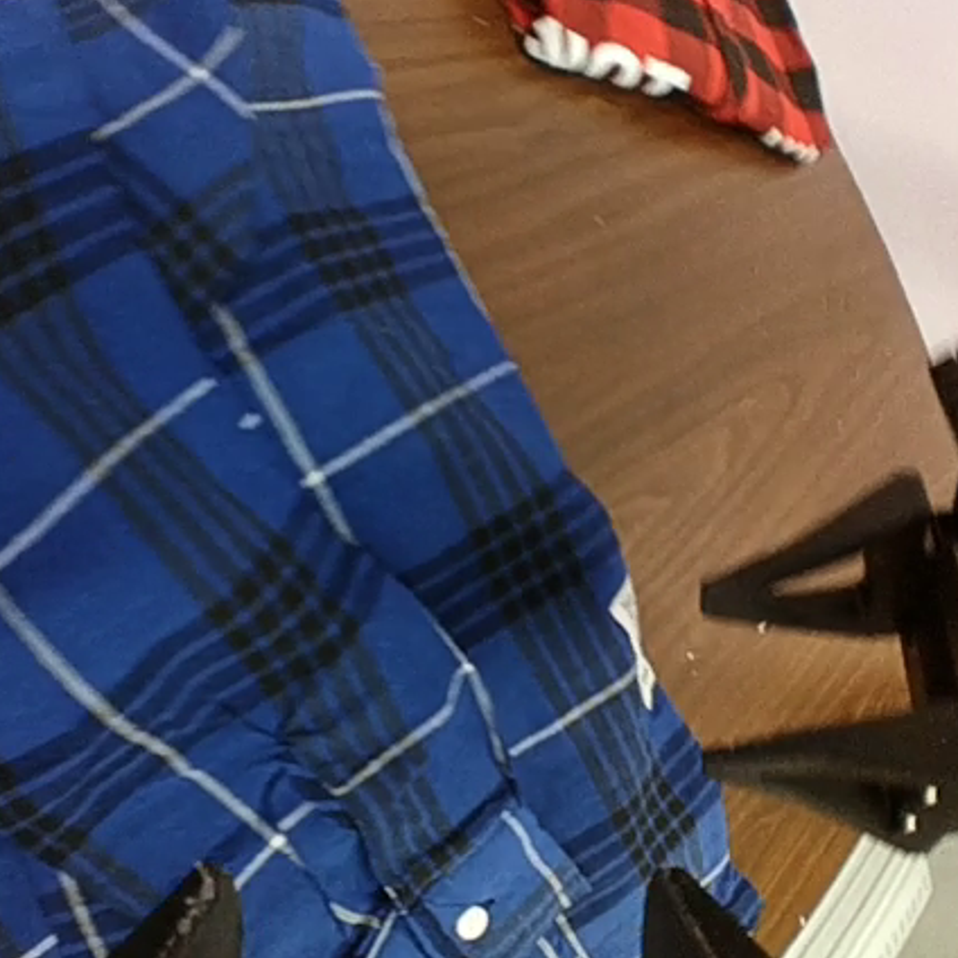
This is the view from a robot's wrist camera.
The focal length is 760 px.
Is the gripper pointing at the shirt near (179,543) tightly enough, meaning within 32 mm? Yes or no? no
How far off are the gripper fingertips from the white button near (471,927)? approx. 170 mm
How far forward must the end effector still travel before its fingertips draw even with the shirt near (179,543)? approx. 105 mm
